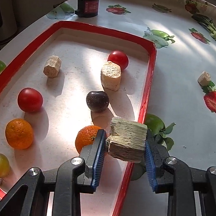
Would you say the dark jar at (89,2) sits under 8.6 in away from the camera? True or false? false
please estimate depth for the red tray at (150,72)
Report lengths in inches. about 8.1 in
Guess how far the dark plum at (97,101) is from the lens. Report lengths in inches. about 6.7 in
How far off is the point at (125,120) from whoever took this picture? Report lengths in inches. about 4.4 in
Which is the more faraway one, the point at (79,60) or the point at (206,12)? the point at (206,12)
